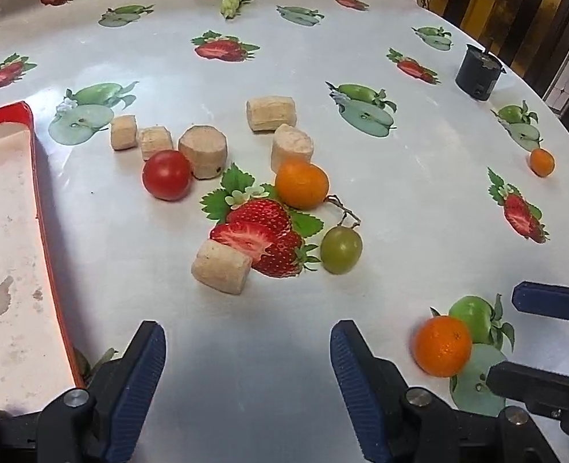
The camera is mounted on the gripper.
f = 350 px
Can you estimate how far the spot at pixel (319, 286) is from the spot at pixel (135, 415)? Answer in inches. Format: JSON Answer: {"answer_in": 5.8}
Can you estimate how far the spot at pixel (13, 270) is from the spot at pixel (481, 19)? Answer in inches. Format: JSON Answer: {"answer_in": 62.9}
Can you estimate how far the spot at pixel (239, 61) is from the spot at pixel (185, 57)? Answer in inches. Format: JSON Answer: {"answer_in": 2.4}
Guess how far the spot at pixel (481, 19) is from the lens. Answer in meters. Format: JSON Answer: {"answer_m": 1.080}
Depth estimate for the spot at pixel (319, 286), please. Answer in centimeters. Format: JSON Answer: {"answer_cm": 21.3}
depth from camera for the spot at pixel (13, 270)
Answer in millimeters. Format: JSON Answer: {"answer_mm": 172}
